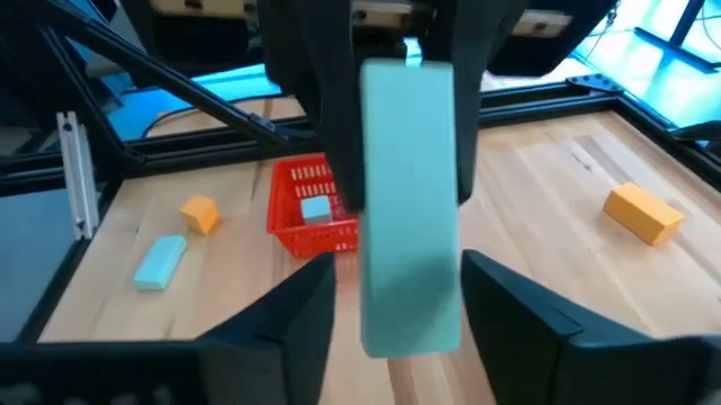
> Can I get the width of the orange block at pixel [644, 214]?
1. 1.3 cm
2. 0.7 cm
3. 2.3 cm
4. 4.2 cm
4
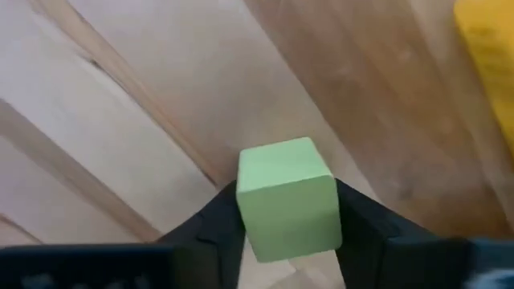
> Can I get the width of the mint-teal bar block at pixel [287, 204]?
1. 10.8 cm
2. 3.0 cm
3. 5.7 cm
2
